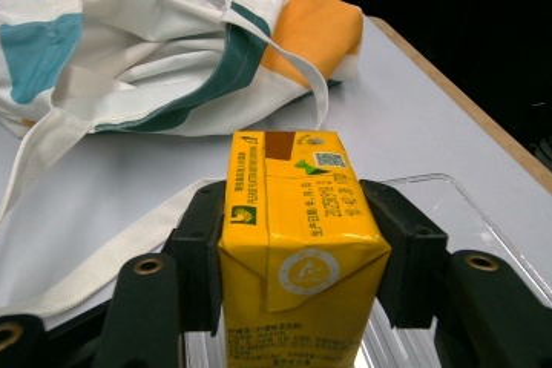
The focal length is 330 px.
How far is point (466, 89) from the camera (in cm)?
143.1
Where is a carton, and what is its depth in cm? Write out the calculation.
Position in the image: (304, 249)
Edge pixels: (220, 249), (388, 249)
Size in pixels = 388 - 220 = 168 px
Real size ~ 3.6 cm
Depth = focal length * real size / size in pixels = 330 * 3.6 / 168 = 7.1 cm
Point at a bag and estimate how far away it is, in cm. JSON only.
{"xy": [164, 66], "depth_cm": 36.2}
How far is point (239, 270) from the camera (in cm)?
7.0
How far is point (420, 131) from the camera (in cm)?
35.2
